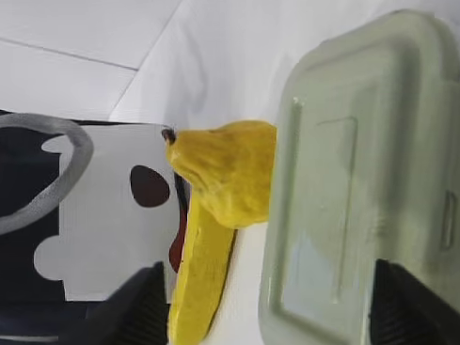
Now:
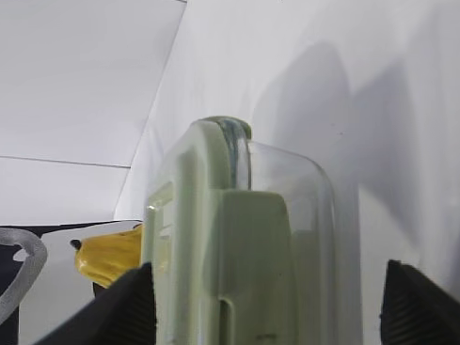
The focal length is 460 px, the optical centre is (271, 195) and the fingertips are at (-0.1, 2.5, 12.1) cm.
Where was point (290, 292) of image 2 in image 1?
out of view
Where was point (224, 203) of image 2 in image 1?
[458, 96]
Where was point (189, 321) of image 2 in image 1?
[402, 210]
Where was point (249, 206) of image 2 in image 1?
out of view
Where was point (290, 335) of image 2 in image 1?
out of view
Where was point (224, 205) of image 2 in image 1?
[457, 98]
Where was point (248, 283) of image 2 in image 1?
out of view
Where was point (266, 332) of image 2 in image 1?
out of view
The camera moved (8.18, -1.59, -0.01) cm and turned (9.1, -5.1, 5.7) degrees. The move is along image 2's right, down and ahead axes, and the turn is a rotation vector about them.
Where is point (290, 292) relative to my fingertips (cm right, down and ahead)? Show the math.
In image 1: out of view, so can't triangulate
Estimated depth ≈ 14.5 cm
Right of the camera = (x − centre x) × depth / focal length = (290 − 271) × 14.5 / 460 = 0.6 cm
Down from the camera = (y − centre y) × depth / focal length = (292 − 195) × 14.5 / 460 = 3.1 cm
Offset = (right, down, depth) − fingertips = (0.6, 3.1, 14.5) − (-0.1, 2.5, 12.1) = (0.7, 0.6, 2.4) cm
If I closed now, would that point be between the fingertips? no
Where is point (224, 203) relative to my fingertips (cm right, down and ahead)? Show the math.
In image 1: (458, 96)
Lens distortion: small
Corrected for the turn = (458, 96) rotated by (-9.1, 5.1, -5.7) degrees = (495, 148)
Shift in x = 495 − 224 = 271 px
Pixels from centre = 495 − 271 = 224 px
Depth = (focal length × move right − pixels from centre × move ahead) / shift = (460 × 8.18 − 224 × (-0.01)) / 271 = (3762.8 − (-2.24)) / 271 = 3765.04 / 271 = 13.9 cm
Right of the camera = (x − centre x) × depth / focal length = (224 − 271) × 13.9 / 460 = -1.4 cm
Down from the camera = (y − centre y) × depth / focal length = (203 − 195) × 13.9 / 460 = 0.2 cm
Offset = (right, down, depth) − fingertips = (-1.4, 0.2, 13.9) − (-0.1, 2.5, 12.1) = (-1.3, -2.3, 1.8) cm
If I closed now, would that point be between the fingertips? no
